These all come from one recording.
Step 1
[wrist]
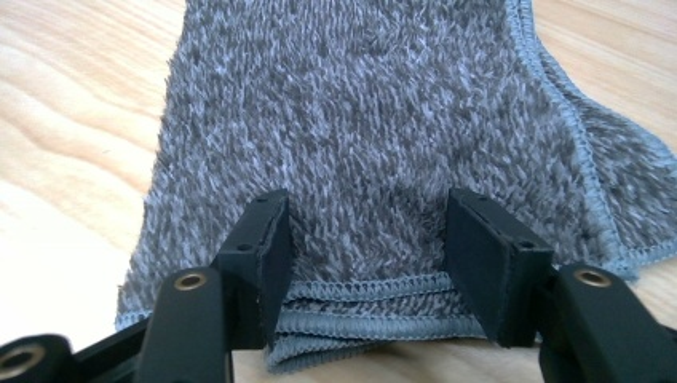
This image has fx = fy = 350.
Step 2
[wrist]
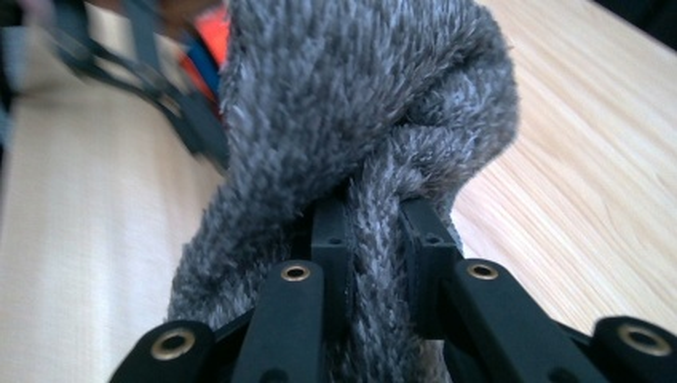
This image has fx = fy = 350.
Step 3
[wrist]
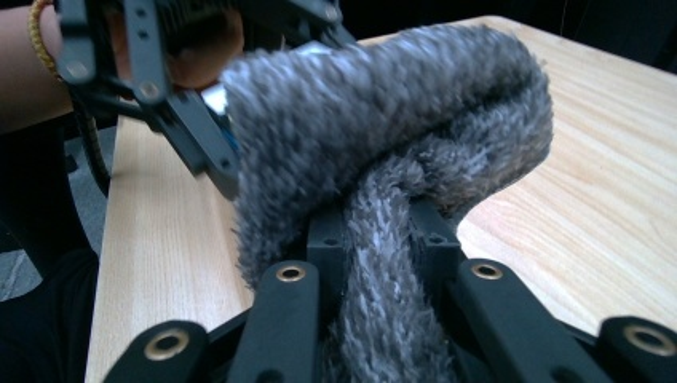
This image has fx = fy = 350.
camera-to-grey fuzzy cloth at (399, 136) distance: 3.3 inches
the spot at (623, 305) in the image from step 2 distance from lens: 7.7 inches
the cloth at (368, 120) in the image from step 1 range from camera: 4.6 inches
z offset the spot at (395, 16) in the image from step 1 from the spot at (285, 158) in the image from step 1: 1.6 inches
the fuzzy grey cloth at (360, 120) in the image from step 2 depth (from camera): 3.2 inches
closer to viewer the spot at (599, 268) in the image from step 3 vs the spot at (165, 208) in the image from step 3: the spot at (599, 268) in the image from step 3
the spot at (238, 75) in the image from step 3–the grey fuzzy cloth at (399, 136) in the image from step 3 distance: 1.5 inches
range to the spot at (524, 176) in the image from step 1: 4.1 inches
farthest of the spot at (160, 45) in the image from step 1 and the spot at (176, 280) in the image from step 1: the spot at (160, 45) in the image from step 1
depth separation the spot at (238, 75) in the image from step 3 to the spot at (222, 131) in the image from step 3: 1.6 inches
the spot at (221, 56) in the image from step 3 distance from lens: 6.6 inches
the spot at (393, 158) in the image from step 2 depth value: 3.5 inches
